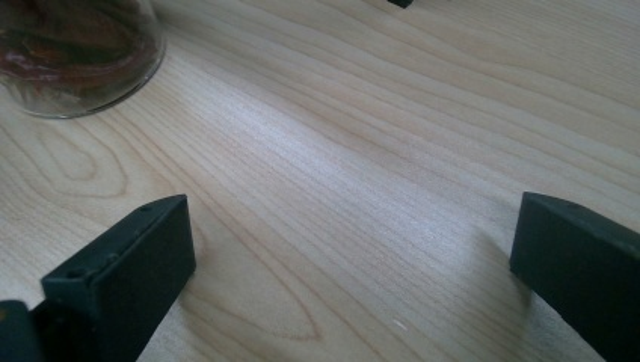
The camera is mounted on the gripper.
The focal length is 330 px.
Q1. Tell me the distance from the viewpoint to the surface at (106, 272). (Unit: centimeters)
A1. 5.3

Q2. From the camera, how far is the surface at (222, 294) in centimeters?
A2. 9.2

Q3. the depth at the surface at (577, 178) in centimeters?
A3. 10.8

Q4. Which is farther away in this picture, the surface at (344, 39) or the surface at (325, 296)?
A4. surface at (344, 39)

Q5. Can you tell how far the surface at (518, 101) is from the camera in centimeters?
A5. 12.3

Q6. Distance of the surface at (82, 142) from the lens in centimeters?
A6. 11.5

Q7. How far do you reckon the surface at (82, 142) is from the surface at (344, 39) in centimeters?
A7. 10.8

